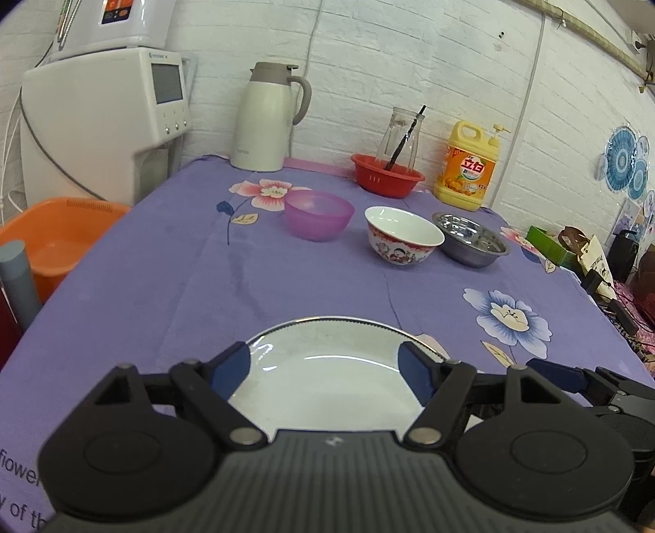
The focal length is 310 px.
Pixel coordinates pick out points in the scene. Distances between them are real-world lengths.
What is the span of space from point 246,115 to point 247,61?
0.192 m

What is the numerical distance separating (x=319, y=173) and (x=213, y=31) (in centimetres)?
49.8

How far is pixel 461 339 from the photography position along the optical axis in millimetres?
303

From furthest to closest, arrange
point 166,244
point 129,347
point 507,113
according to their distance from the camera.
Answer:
point 507,113 → point 166,244 → point 129,347

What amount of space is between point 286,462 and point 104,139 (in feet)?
2.321

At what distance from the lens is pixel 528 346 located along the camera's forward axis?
31.6cm

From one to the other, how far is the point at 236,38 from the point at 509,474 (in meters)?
0.881

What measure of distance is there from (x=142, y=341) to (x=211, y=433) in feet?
0.632

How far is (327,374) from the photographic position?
206mm

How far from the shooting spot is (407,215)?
0.449 meters

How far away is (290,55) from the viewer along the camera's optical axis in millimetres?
627

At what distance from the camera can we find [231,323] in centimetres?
25.1

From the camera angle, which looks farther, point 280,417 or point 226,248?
point 226,248

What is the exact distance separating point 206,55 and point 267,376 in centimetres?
80.0

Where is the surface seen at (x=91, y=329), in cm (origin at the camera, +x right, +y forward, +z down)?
(-21.1, 19.4, 4.8)

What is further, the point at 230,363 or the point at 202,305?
the point at 202,305

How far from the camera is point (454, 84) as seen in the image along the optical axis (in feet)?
2.303

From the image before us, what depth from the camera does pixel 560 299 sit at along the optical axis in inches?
17.78

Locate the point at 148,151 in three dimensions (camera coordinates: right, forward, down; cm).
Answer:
(-43.4, 56.2, -27.6)

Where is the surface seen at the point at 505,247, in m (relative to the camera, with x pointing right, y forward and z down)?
(0.287, 0.466, -0.043)

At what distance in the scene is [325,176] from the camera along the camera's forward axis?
2.388 ft

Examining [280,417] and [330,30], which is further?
[330,30]

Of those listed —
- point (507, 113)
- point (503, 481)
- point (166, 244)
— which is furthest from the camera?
point (507, 113)
